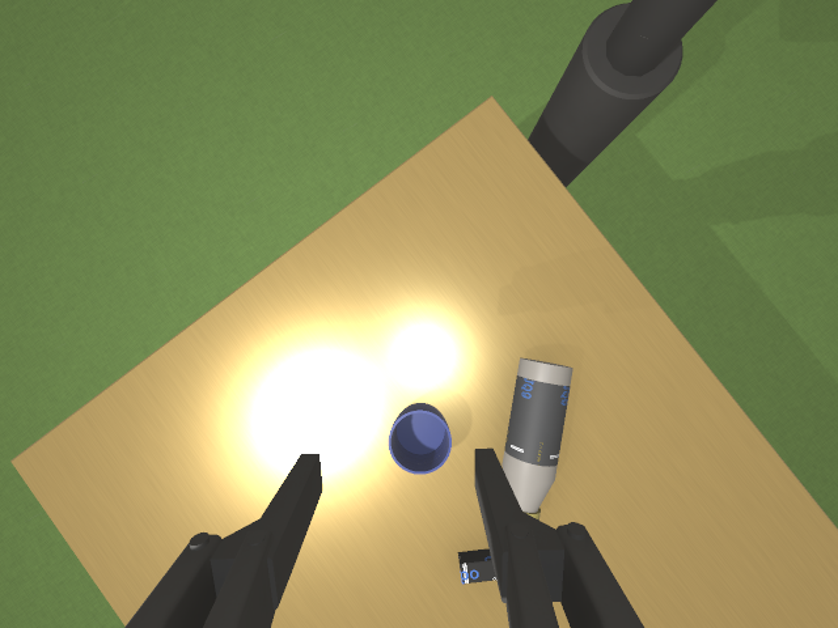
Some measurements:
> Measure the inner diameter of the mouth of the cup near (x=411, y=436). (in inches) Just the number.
1.9
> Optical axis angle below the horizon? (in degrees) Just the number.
88
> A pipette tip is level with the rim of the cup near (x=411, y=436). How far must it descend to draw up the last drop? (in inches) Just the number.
1.4
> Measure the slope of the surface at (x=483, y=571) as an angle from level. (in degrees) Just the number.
0
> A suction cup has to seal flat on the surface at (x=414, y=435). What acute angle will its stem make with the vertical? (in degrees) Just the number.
0
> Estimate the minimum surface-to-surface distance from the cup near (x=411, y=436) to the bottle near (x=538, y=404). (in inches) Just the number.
1.9
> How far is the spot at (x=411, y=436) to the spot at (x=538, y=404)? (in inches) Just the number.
4.6
